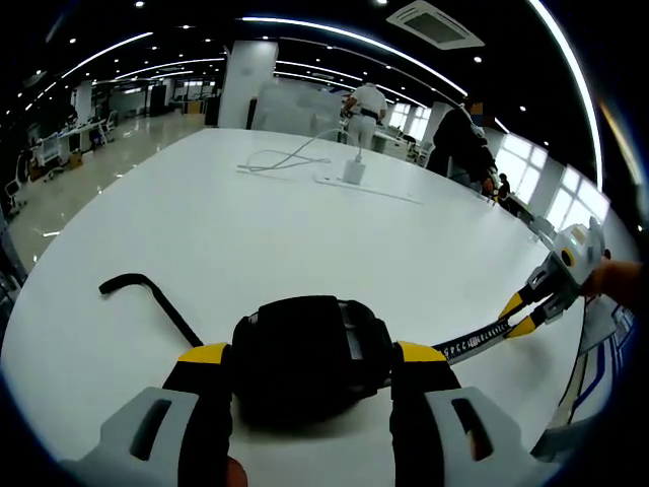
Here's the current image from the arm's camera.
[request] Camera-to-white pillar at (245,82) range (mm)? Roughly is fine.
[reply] approx. 2817 millimetres
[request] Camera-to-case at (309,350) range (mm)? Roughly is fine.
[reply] approx. 76 millimetres
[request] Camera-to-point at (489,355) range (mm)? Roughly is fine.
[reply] approx. 172 millimetres
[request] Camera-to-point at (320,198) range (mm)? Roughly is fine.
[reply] approx. 380 millimetres
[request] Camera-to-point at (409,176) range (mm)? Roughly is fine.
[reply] approx. 758 millimetres
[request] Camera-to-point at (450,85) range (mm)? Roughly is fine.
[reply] approx. 3257 millimetres
